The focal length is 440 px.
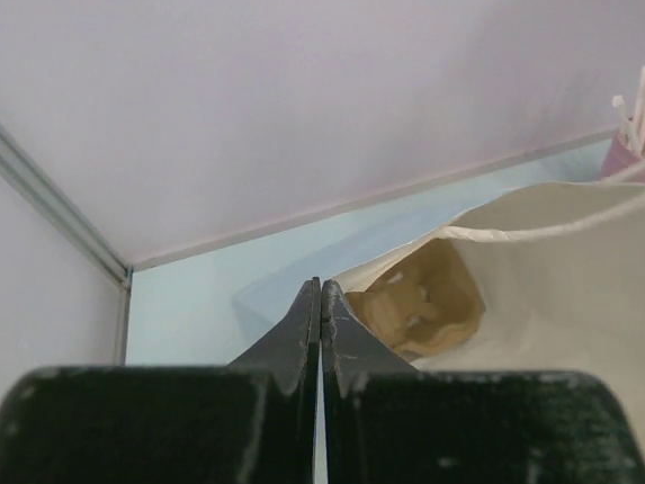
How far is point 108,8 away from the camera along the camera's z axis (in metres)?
0.480

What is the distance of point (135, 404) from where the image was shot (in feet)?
0.108

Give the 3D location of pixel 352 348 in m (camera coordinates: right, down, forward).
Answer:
(0.006, 0.021, 0.087)

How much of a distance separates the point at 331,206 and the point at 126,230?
34.9 cm

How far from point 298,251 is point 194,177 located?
0.672 ft

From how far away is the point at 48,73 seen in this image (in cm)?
51.9

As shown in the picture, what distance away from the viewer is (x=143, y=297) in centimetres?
73.5

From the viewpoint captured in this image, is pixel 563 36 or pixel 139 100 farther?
pixel 563 36

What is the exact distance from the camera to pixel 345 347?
0.087 m

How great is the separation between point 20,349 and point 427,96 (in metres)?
0.637

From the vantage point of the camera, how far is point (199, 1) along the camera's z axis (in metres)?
0.494

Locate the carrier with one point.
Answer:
(423, 298)

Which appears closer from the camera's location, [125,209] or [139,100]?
[139,100]

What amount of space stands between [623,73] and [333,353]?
2.763 feet

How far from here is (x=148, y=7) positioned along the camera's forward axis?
0.487 meters

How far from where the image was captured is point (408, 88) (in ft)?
2.092

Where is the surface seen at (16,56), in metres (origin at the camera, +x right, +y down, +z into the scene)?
(-0.351, -0.212, 0.498)

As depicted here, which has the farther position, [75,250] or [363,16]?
[75,250]
